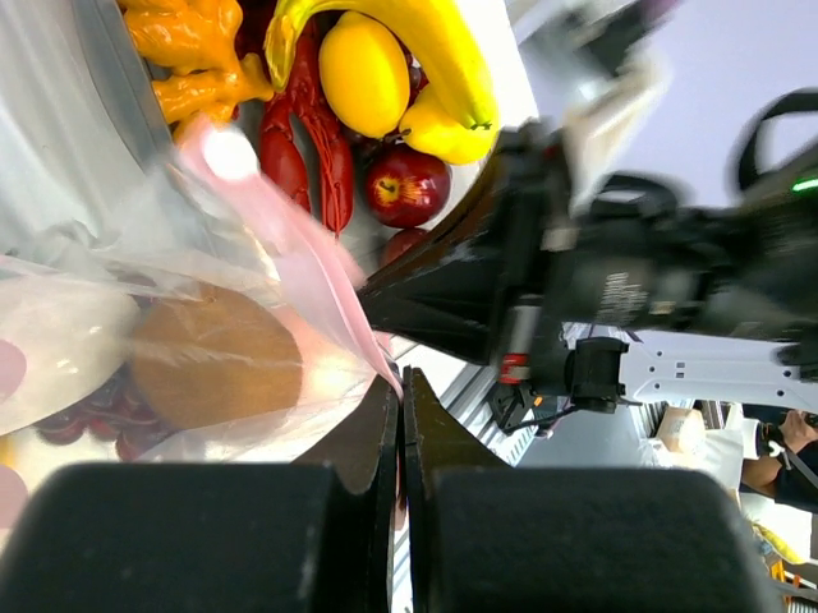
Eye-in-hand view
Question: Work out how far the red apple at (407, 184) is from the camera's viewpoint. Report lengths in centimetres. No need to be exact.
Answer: Around 43 centimetres.

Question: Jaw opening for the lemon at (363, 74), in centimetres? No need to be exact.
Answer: That'd be about 8 centimetres.

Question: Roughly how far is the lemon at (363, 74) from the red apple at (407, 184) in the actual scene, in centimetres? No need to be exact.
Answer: About 10 centimetres.

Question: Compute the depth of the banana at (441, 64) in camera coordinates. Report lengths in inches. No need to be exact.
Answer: It's roughly 14 inches from the lens.

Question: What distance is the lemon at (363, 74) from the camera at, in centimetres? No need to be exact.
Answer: Its depth is about 36 centimetres.

